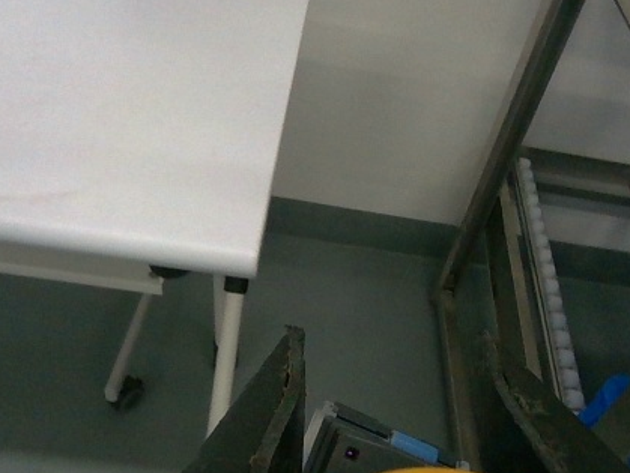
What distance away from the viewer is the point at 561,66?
3.716 feet

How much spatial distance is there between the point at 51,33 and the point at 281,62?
0.229 meters

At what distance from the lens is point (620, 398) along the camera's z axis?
60.0 centimetres

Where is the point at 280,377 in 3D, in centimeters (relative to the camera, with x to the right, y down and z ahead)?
(-0.5, 2.0, 8.6)

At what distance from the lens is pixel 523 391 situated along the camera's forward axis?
8.3cm

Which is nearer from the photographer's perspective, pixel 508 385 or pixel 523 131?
pixel 508 385

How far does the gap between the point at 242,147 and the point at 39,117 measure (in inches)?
6.56

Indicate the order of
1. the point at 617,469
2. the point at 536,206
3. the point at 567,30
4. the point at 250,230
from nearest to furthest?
the point at 617,469 → the point at 250,230 → the point at 567,30 → the point at 536,206

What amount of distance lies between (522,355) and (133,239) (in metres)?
0.742

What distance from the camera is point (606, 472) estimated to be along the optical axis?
0.070 m

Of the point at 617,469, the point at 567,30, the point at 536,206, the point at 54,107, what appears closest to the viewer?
the point at 617,469

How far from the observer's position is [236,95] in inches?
22.46

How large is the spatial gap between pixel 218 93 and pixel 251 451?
1.727ft

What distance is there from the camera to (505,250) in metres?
1.099

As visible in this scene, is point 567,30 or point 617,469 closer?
point 617,469

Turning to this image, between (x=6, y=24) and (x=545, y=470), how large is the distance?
67.0cm

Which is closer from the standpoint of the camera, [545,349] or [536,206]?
[545,349]

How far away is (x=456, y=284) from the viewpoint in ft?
4.324

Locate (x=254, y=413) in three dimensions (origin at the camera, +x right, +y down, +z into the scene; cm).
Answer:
(-0.8, 2.3, 7.9)

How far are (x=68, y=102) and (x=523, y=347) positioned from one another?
2.526 ft

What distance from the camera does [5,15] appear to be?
61.5 cm

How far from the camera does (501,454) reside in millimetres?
85

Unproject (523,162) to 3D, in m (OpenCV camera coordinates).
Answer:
(0.430, -0.151, 1.232)
